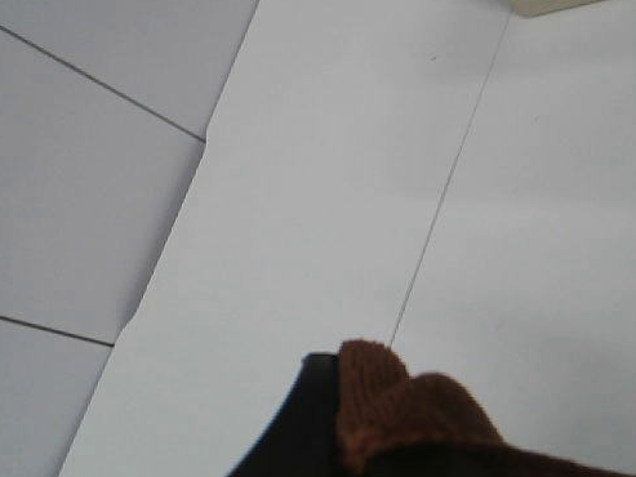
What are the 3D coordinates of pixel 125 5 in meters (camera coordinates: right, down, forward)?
(-0.322, -0.391, 1.084)

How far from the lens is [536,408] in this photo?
1.952 feet

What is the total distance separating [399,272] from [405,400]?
2.227 ft

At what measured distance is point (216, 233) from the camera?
1083 mm

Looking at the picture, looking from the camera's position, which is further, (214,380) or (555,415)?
(214,380)

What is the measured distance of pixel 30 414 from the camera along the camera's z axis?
1117 millimetres

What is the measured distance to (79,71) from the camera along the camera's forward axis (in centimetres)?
105.6

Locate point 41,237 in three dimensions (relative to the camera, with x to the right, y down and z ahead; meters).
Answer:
(-0.450, -0.001, 1.064)

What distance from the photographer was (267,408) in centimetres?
85.3

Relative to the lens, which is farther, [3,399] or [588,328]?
[3,399]

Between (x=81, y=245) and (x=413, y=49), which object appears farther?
(x=81, y=245)

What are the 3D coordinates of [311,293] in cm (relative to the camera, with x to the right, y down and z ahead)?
(-0.9, 7.5, 86.7)

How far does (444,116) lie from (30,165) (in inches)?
25.93

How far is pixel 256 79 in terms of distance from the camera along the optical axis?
45.46 inches

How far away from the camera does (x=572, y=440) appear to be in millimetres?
563

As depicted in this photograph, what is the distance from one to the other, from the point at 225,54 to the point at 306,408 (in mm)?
1202

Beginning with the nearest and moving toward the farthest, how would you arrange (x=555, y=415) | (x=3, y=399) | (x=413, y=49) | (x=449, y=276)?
1. (x=555, y=415)
2. (x=449, y=276)
3. (x=413, y=49)
4. (x=3, y=399)

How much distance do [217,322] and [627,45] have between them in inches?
26.59

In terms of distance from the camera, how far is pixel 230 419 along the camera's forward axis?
2.953 ft

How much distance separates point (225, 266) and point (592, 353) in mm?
612

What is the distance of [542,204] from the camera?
2.156 feet

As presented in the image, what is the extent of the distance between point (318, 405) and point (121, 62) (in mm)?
1103

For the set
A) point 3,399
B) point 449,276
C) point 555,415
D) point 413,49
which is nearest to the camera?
point 555,415
